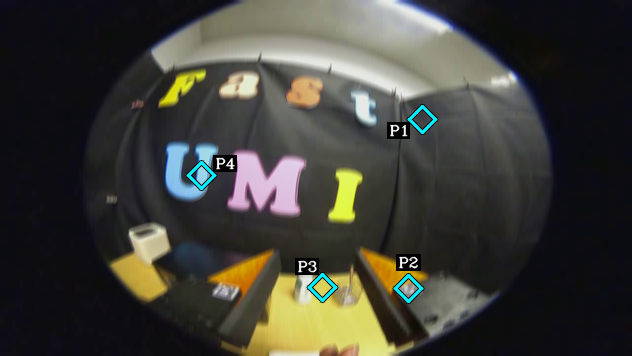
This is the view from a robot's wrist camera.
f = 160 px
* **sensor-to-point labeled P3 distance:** 0.573 metres
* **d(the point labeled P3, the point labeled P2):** 0.682 metres
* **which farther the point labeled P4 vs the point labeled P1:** The point labeled P1
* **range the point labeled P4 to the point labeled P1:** 1.364 metres
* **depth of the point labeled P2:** 0.060 metres
